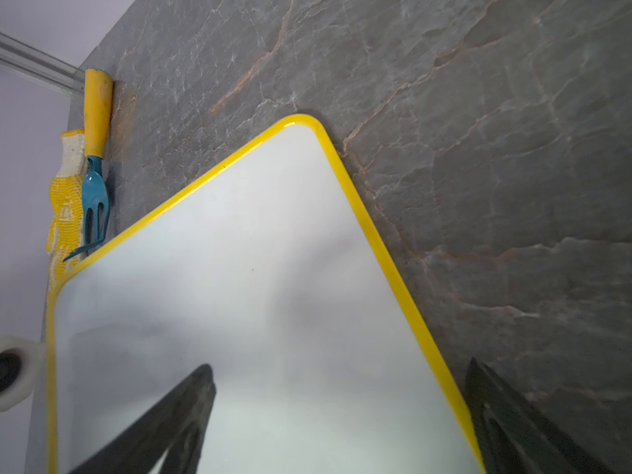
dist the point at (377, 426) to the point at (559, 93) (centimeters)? About 13.6 centimeters, straight-line.
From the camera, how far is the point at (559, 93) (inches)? Roughly 3.3 inches.
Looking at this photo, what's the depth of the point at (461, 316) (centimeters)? Approximately 9.6 centimeters.
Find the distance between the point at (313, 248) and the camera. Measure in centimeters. 13.6 centimeters from the camera.
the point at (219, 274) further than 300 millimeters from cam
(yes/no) no
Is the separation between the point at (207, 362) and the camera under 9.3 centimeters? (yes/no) no
